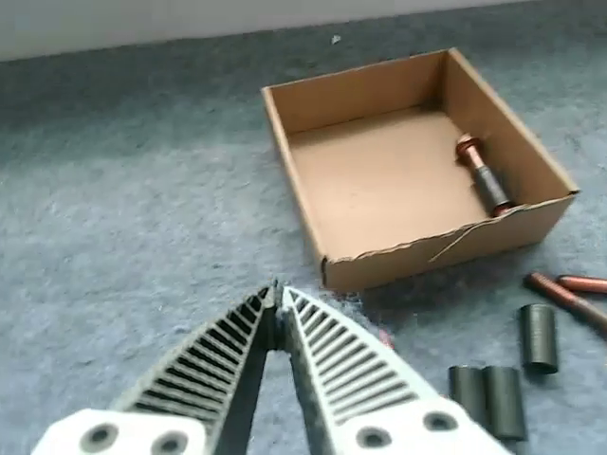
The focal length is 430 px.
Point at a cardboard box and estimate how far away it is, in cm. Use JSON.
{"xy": [393, 210], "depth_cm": 30.1}
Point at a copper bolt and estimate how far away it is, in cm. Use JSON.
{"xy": [574, 283], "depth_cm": 25.4}
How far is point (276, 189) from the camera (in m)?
0.325
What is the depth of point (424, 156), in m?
0.328
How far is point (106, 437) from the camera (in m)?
0.073
